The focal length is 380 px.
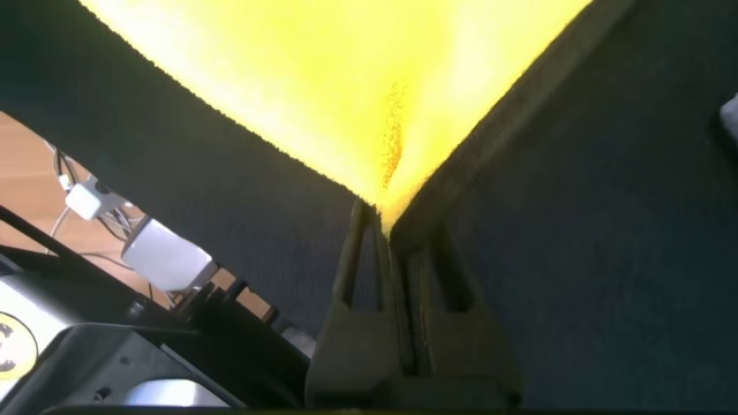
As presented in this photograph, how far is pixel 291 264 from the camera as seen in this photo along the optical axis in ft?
0.733

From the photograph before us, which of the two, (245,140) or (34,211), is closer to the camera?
(245,140)

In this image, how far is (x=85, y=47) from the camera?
0.629ft

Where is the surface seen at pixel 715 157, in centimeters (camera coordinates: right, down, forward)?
(16.7, -2.6, 17.7)

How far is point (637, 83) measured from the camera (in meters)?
0.169

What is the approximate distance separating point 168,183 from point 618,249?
251mm

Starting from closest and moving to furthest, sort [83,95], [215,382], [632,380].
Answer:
1. [83,95]
2. [632,380]
3. [215,382]

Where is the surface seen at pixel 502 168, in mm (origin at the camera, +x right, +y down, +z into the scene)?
(69, -22, 189)

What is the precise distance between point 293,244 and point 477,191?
0.107 m

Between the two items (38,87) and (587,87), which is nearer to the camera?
(587,87)

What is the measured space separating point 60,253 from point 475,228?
28.8cm

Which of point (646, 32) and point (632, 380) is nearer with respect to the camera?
point (646, 32)

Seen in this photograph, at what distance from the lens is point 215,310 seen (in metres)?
0.372

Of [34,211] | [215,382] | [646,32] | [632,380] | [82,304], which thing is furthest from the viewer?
[34,211]

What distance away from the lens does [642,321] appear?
0.688 feet

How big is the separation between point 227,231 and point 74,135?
100 millimetres

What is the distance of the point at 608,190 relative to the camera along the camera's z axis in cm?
18.7

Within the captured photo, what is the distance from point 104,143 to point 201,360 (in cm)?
18.8

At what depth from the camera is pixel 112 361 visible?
0.886 feet

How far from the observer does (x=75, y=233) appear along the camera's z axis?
110.1 centimetres

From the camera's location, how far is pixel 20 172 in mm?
1054

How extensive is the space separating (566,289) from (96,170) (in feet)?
0.914

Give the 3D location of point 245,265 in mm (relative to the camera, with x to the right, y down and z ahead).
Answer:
(-74, 33, 228)
